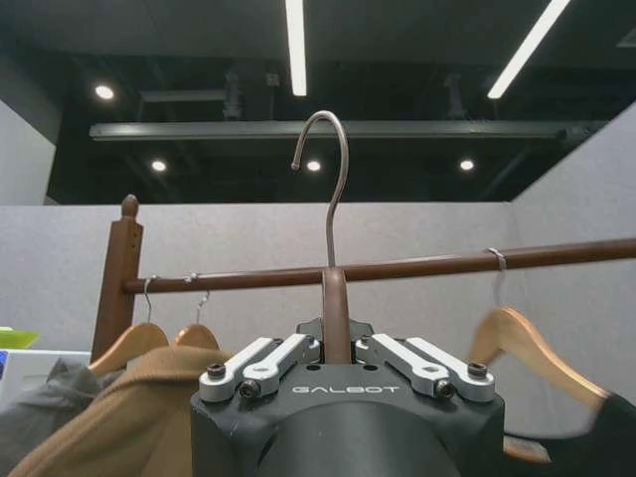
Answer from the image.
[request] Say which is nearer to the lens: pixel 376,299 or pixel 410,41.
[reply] pixel 376,299
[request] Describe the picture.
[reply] A robot gripper holds a hanger upright in front of a wooden clothes rack, with other hangers and clothes on either side and lights on a dark ceiling above.
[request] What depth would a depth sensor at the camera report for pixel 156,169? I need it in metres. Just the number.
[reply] 4.82
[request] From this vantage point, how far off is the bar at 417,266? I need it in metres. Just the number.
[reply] 0.53
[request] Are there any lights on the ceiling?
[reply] Yes, there are.
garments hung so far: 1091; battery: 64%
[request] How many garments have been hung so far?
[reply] 1091 garments
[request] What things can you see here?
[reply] There is a gripper, several clothes hangers, some clothes, a wooden rack and ceiling lights.
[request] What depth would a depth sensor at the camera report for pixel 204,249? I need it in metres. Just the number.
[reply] 2.29
